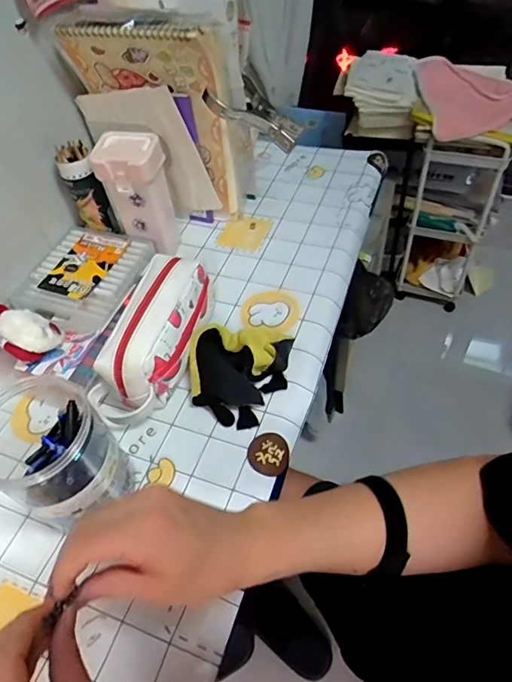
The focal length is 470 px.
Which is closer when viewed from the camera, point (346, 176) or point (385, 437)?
point (346, 176)

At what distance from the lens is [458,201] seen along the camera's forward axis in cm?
143.0

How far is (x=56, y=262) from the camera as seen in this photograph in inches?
26.42

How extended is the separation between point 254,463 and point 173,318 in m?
0.189

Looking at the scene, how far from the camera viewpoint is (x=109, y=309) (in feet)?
2.048

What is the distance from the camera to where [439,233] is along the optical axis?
143.6 centimetres

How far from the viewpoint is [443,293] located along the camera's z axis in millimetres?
1633

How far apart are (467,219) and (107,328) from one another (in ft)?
4.041

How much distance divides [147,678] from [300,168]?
77.8 cm

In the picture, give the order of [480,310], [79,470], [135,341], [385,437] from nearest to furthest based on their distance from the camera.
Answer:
[79,470] < [135,341] < [385,437] < [480,310]

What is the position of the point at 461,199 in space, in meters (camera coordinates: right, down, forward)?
(0.630, -0.434, 1.430)

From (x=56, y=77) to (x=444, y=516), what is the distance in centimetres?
70.3

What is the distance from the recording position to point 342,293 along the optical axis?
67.5 centimetres

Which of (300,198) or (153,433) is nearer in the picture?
(153,433)

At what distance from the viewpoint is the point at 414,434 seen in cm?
143.6

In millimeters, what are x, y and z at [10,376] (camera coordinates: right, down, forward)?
(-318, 45, 603)

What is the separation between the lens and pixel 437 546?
1.353 feet

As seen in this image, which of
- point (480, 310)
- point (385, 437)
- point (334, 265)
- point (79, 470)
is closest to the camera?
point (79, 470)

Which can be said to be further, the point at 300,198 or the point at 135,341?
the point at 300,198

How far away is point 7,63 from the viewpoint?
0.552 metres

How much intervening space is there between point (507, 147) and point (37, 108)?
3.724 feet

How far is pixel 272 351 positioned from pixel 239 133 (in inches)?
14.14

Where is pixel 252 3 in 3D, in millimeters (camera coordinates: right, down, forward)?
(-9, -931, 1284)
